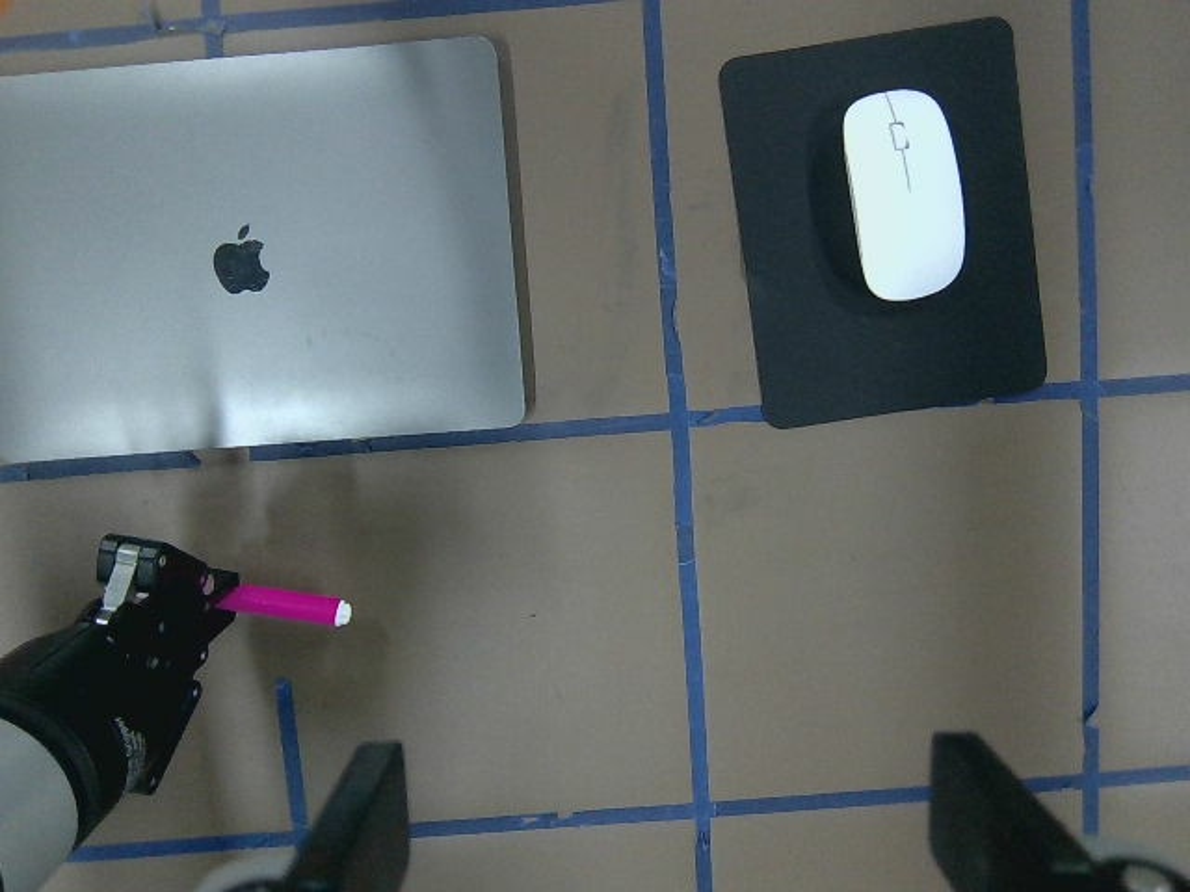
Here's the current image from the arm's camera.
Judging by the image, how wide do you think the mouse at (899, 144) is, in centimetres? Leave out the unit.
6.0

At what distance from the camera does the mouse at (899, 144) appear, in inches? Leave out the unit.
18.2

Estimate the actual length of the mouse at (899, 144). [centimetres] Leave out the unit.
11.1

